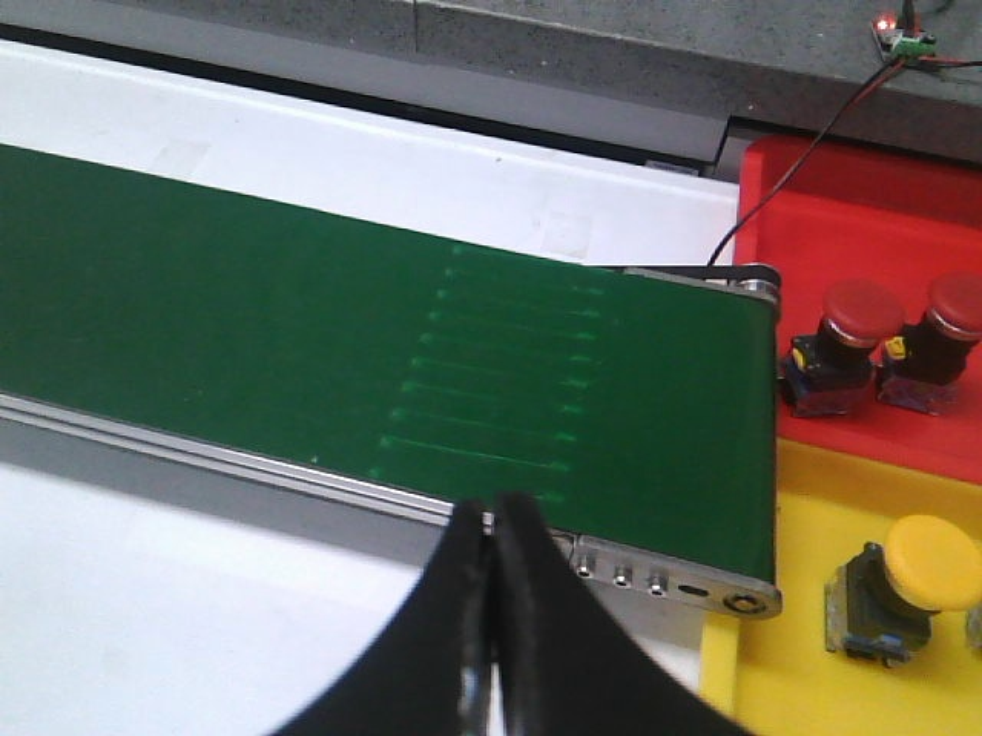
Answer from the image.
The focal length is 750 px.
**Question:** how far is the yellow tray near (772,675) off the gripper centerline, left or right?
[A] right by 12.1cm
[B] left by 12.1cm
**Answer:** [A]

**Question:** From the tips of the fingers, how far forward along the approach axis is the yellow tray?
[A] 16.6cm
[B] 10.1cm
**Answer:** [A]

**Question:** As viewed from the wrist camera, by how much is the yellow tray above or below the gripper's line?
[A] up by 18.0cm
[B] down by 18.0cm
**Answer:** [B]

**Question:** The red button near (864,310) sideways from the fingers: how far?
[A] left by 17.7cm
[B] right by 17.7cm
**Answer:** [B]

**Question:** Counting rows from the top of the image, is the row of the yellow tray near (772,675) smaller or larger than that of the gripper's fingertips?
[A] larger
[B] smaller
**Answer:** [A]

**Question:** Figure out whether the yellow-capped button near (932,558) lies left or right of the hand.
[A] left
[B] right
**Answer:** [B]

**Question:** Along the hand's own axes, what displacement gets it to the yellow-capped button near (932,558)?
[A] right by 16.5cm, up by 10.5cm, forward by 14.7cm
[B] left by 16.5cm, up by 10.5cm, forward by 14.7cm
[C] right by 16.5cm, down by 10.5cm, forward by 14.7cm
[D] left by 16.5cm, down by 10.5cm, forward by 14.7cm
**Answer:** [C]

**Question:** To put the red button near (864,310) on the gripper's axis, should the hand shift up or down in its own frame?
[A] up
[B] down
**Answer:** [B]

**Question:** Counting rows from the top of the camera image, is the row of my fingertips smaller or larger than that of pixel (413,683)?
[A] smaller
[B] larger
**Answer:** [A]

